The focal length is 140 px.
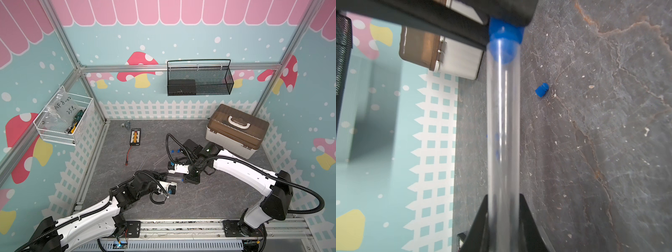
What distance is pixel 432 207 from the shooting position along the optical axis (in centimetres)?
56.3

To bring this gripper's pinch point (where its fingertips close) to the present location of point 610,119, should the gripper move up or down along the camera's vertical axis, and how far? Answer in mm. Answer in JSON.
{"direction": "up", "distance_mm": 55}

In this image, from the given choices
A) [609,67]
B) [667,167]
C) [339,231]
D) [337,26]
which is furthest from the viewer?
[339,231]

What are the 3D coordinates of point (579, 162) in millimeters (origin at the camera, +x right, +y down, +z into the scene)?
(100, 45, 190)

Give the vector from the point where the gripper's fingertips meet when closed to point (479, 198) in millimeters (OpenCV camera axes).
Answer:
(-69, 142, 305)

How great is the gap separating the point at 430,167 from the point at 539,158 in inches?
19.82

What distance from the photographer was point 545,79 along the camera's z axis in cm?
24.6

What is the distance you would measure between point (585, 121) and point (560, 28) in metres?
0.15

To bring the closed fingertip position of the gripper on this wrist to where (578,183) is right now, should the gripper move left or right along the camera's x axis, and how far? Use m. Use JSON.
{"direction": "right", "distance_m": 0.099}

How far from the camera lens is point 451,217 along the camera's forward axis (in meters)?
0.60

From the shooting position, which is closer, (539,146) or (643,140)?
(643,140)

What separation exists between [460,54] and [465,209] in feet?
1.50

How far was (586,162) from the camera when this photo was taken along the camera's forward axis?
0.18 metres

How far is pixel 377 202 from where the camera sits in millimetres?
475

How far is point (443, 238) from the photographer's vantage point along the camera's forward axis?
0.57 m

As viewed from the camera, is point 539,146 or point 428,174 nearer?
point 539,146

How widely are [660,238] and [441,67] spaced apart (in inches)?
19.58

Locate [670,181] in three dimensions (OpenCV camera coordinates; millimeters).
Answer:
(148, 46, 126)

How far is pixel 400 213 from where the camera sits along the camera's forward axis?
50.5 cm

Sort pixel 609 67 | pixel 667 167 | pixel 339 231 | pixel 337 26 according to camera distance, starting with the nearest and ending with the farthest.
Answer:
1. pixel 667 167
2. pixel 609 67
3. pixel 337 26
4. pixel 339 231

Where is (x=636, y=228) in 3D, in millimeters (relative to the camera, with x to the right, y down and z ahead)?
(131, 95, 142)

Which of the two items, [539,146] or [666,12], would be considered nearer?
[666,12]

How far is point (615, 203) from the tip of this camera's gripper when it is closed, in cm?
13.9

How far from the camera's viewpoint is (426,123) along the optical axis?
59.1 cm

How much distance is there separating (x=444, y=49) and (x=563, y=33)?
1.039 feet

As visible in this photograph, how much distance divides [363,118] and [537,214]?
0.61 meters

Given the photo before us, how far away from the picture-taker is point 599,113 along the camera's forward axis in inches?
6.86
